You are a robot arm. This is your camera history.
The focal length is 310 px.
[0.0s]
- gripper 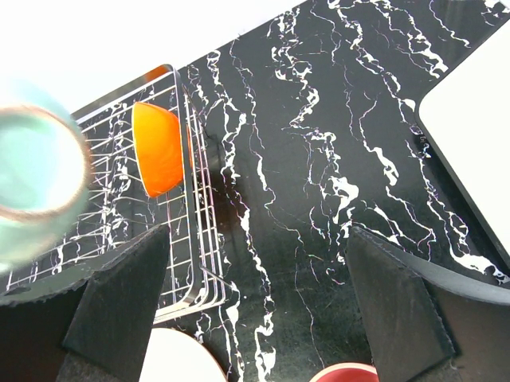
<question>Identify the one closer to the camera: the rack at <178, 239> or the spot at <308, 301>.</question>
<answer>That's the spot at <308, 301>.</answer>
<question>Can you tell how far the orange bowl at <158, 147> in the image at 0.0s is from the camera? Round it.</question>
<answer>Looks like 13 in.</answer>
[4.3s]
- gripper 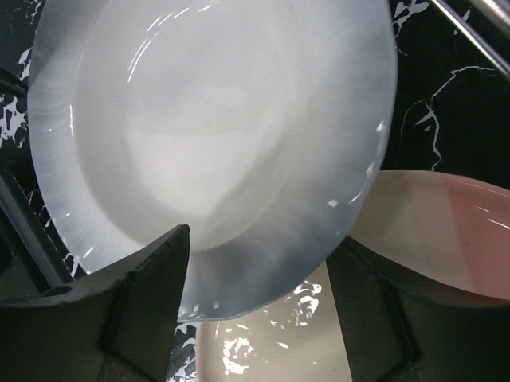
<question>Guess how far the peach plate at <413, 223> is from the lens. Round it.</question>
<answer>5 in or so.</answer>
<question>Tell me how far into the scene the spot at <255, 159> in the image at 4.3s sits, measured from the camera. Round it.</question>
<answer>About 6 in from the camera.</answer>
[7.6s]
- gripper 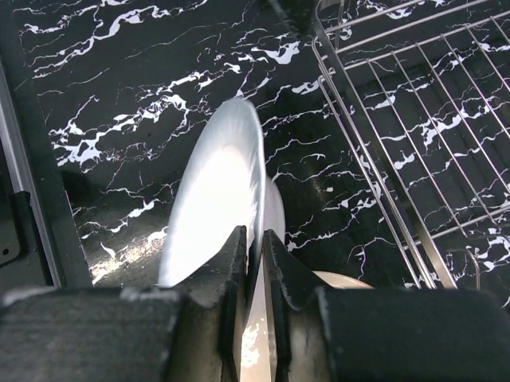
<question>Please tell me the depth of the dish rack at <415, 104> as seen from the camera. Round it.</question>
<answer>It's about 14 in away.</answer>
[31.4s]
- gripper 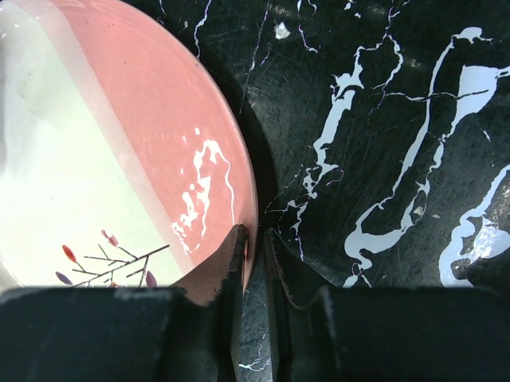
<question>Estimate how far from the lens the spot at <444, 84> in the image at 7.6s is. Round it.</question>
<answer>I'd say 14 in.</answer>
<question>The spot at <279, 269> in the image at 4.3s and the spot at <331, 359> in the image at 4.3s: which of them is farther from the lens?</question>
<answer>Looks like the spot at <331, 359> in the image at 4.3s.</answer>
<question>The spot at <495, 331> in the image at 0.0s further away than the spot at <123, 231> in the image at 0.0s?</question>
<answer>no</answer>
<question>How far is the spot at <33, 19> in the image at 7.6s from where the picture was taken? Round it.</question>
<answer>That's 16 in.</answer>
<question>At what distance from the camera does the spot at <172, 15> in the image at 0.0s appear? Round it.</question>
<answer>Close to 19 in.</answer>
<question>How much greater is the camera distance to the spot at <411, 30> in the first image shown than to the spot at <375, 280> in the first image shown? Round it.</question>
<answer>12 in, approximately.</answer>
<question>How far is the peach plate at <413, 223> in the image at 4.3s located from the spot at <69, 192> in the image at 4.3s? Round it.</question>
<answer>8 in</answer>
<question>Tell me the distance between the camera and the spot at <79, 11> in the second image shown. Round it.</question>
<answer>The camera is 7 in from the spot at <79, 11> in the second image shown.</answer>
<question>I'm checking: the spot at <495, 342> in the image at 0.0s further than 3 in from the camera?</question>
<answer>no</answer>
